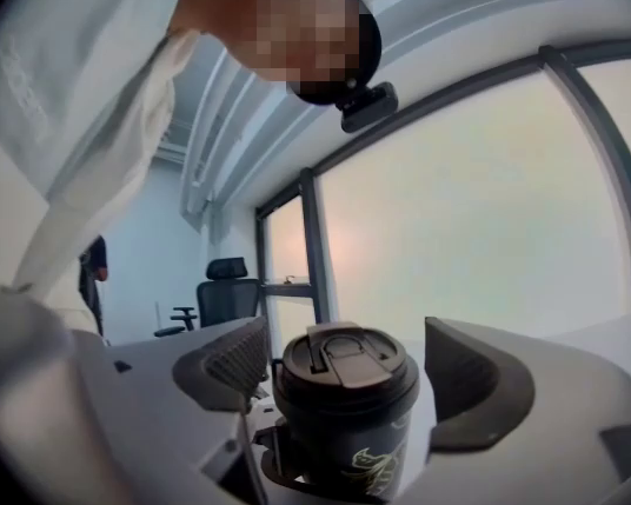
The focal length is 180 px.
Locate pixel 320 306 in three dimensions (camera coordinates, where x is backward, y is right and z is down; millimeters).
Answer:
(-1125, 30, 347)

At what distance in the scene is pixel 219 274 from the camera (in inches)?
53.16

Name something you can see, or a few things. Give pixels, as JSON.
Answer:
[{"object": "lid", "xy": [344, 371]}]

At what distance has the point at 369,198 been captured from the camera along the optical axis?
0.980 meters

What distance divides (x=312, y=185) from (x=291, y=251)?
579 mm

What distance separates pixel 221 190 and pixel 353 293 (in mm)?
1784

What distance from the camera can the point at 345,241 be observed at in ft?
3.610

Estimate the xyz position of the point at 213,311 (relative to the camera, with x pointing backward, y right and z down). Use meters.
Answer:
(-1.255, -0.767, 0.448)

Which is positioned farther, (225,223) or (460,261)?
(225,223)

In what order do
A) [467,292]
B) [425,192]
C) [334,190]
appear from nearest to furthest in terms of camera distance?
1. [467,292]
2. [425,192]
3. [334,190]

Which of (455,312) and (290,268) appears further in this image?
(290,268)

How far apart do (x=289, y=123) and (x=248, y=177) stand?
0.644 metres

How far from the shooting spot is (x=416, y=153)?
2.483 ft

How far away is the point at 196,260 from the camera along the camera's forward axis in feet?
7.249

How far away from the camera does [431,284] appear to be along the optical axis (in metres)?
0.706

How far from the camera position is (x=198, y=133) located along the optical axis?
1.079m

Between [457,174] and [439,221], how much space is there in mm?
240

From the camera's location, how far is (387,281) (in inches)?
34.54
